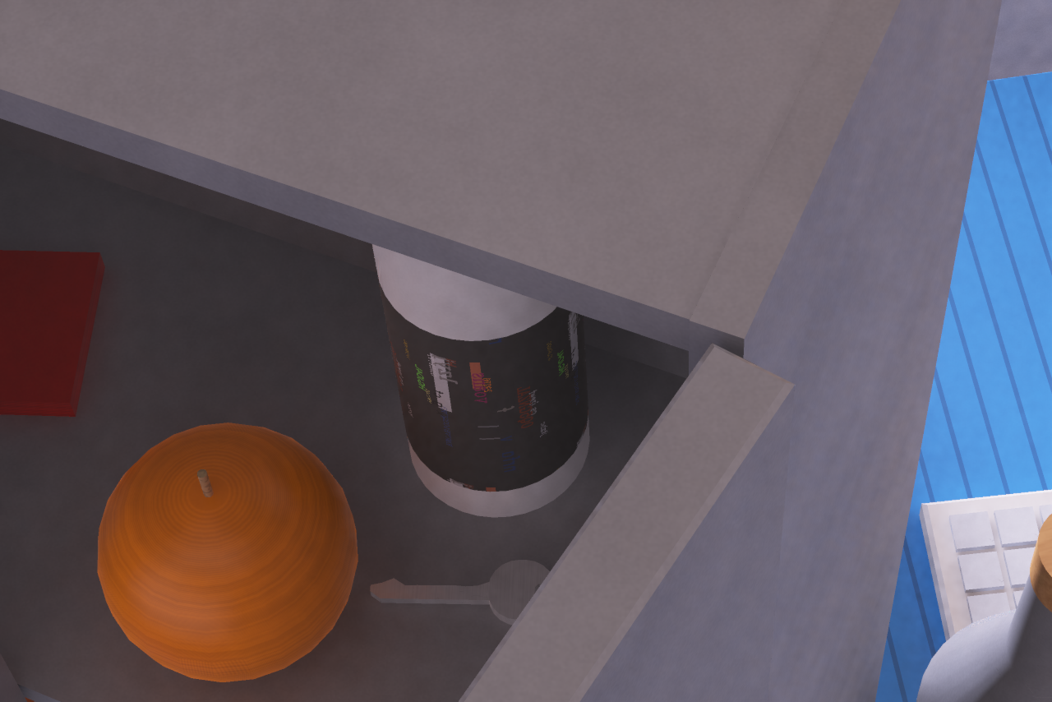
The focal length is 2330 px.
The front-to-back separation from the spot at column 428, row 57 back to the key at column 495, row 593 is 27 cm.
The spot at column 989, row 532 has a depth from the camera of 97 cm.
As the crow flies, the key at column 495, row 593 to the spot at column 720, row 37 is 30 cm.
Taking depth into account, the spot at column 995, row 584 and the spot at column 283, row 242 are 38 cm apart.
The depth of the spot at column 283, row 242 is 72 cm.
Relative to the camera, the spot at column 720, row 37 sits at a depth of 37 cm.
